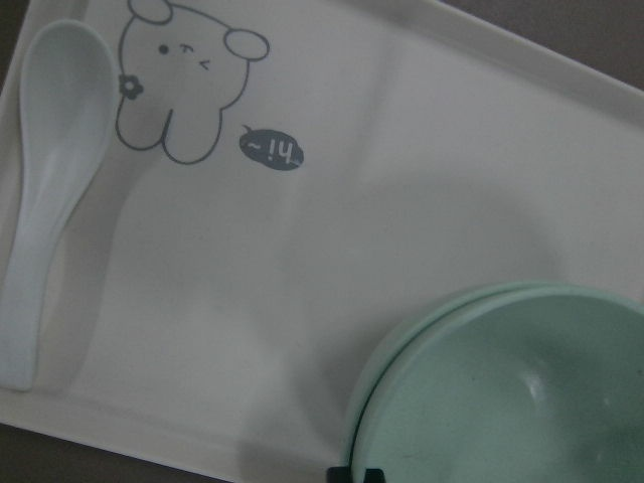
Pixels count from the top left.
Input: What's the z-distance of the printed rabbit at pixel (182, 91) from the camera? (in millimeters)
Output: 197 millimeters
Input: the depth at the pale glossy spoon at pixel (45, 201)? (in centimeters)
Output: 18.1 centimeters
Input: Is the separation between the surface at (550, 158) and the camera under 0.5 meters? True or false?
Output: true
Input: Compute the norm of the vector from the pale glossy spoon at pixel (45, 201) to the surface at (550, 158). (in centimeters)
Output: 21.9 centimeters
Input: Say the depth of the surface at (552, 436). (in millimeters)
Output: 198 millimeters
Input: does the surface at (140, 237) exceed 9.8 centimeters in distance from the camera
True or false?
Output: true
